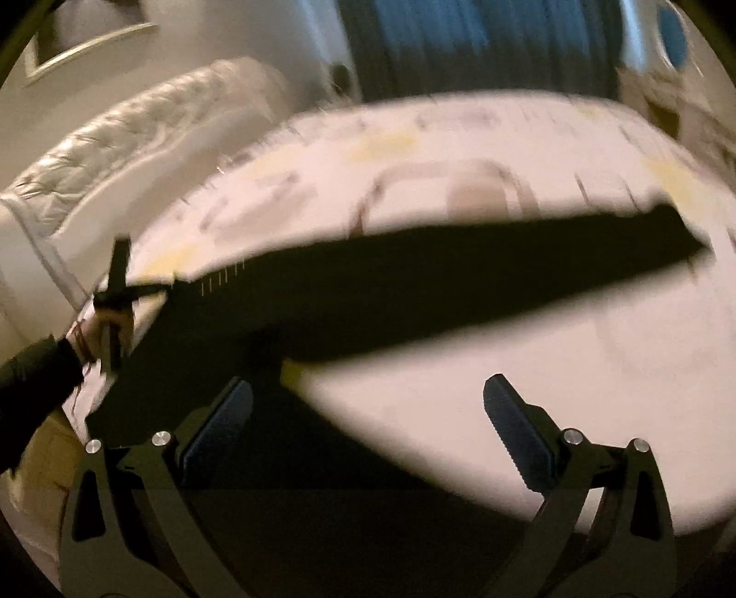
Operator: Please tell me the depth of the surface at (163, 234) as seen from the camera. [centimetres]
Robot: 71.8 centimetres
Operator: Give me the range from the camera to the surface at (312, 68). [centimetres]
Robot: 187.9 centimetres
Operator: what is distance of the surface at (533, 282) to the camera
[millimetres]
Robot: 239 millimetres
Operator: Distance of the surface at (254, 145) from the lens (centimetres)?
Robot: 115.4 centimetres
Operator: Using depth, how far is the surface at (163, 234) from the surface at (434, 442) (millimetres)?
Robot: 934 millimetres
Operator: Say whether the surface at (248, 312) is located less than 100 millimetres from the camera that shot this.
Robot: no
